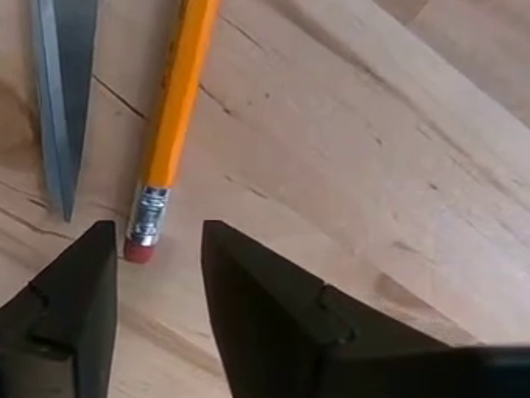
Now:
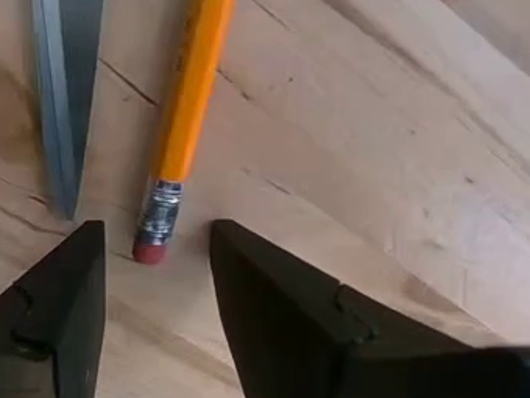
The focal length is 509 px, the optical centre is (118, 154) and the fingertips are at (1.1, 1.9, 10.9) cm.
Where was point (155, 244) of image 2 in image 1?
[144, 244]
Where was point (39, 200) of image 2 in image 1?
[40, 204]
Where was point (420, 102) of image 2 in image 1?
[385, 114]
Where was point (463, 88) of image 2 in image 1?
[424, 101]
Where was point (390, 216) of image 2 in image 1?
[362, 219]
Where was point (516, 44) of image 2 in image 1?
[472, 63]
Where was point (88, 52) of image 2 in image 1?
[82, 71]
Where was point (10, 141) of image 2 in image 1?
[12, 150]
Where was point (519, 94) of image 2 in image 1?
[475, 107]
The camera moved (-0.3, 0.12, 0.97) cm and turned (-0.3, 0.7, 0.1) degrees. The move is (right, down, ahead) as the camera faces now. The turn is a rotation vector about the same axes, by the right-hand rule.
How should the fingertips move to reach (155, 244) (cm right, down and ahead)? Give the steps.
In image 1: (144, 244)
Lens distortion: small
Corrected for the turn = (144, 244) rotated by (0.3, -0.7, -0.1) degrees = (138, 241)
Shift in x = 138 - 155 = -17 px
Pixels from centre = 138 - 118 = 20 px
Depth = (focal length × move right - pixels from centre × move ahead) / shift = (509 × (-0.3) - 20 × 0.97) / (-17) = (-152.7 - 19.4) / (-17) = -172.1 / (-17) = 10.1 cm
Right of the camera = (x - centre x) × depth / focal length = (155 - 118) × 10.1 / 509 = 0.7 cm
Down from the camera = (y - centre y) × depth / focal length = (244 - 154) × 10.1 / 509 = 1.8 cm
From the fingertips = (right, down, depth) - fingertips = (0.7, 1.8, 10.1) - (1.1, 1.9, 10.9) = (-0.4, -0.1, -0.8) cm
Between the fingers? yes
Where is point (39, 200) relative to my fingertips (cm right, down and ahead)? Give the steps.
In image 1: (40, 204)
Lens distortion: small
Corrected for the turn = (40, 204) rotated by (0.3, -0.7, -0.1) degrees = (34, 202)
Shift in x = 34 - 39 = -5 px, too small to triangulate
Depth ≈ 10.2 cm
Right of the camera = (x - centre x) × depth / focal length = (39 - 118) × 10.2 / 509 = -1.6 cm
Down from the camera = (y - centre y) × depth / focal length = (200 - 154) × 10.2 / 509 = 0.9 cm
From the fingertips = (right, down, depth) - fingertips = (-1.6, 0.9, 10.2) - (1.1, 1.9, 10.9) = (-2.7, -1.0, -0.7) cm
Between the fingers? maybe
